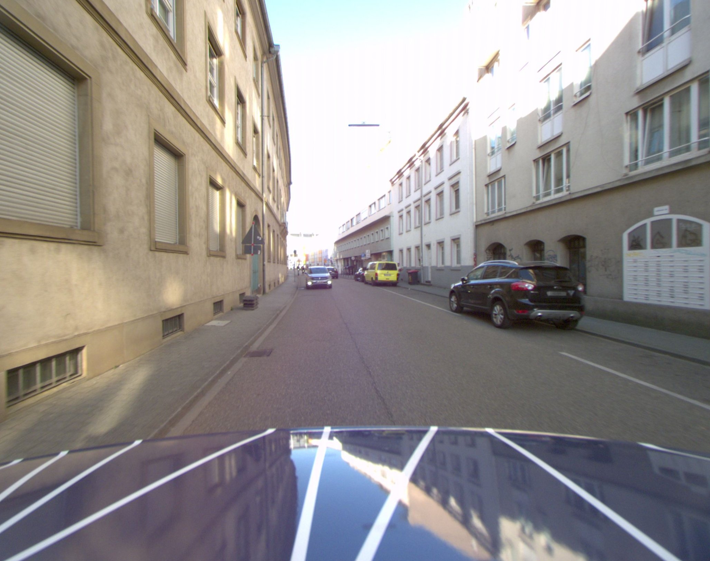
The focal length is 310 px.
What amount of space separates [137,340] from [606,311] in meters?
11.0

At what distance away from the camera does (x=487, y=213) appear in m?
15.0

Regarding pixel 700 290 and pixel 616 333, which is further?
pixel 616 333

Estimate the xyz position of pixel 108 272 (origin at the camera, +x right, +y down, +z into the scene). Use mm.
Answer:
(-3577, -117, 4235)

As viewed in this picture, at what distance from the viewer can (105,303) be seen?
420cm

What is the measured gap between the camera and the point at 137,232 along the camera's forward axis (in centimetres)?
493

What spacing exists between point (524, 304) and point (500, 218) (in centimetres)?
727

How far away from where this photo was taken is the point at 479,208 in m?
15.7

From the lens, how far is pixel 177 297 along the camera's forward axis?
6.42 m

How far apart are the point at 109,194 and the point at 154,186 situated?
169 centimetres

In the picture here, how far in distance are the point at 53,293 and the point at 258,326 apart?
5457 millimetres

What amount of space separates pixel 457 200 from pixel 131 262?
1718 centimetres

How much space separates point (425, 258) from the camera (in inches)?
910

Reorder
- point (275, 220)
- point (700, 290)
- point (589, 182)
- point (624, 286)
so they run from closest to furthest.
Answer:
point (700, 290), point (624, 286), point (589, 182), point (275, 220)

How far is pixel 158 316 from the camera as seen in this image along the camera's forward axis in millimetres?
5664

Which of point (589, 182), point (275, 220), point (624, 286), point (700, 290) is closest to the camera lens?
point (700, 290)

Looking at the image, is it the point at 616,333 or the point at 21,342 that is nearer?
the point at 21,342

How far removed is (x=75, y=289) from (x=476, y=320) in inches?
378

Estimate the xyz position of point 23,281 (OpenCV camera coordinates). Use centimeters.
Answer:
(-348, 1, 300)

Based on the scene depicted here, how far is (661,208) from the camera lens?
7546 millimetres

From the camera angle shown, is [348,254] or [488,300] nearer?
[488,300]

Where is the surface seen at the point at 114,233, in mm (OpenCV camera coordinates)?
(-3601, -704, 4356)

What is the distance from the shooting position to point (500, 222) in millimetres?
13834
